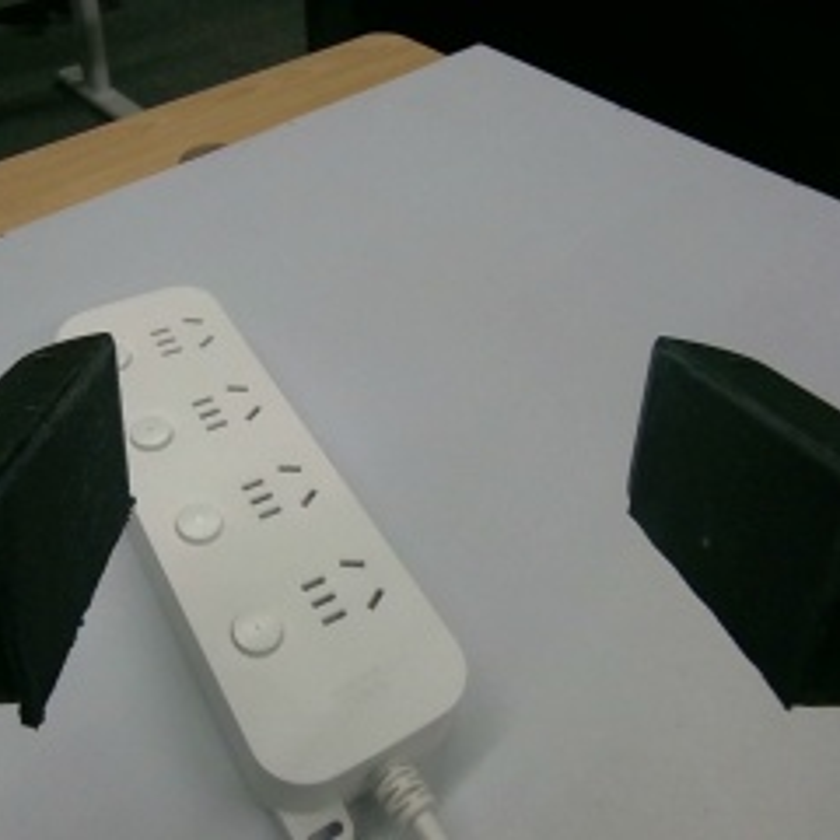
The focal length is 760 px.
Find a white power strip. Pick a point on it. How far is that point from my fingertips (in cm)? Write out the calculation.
Where the fingertips would meet: at (359, 387), depth ≈ 10.8 cm
White power strip: at (260, 544), depth ≈ 24.1 cm
Ahead = object depth − fingertip depth = 24.1 − 10.8 = 13.3 cm
Right of the fingertips ≈ -2.5 cm
Down from the fingertips ≈ 4.4 cm
Total distance = √(ahead² + right² + down²) = √(13.3² + (-2.5)² + 4.4²) = 14.2 cm
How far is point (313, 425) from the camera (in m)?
0.316
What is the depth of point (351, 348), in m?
0.347
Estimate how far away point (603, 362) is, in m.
0.348
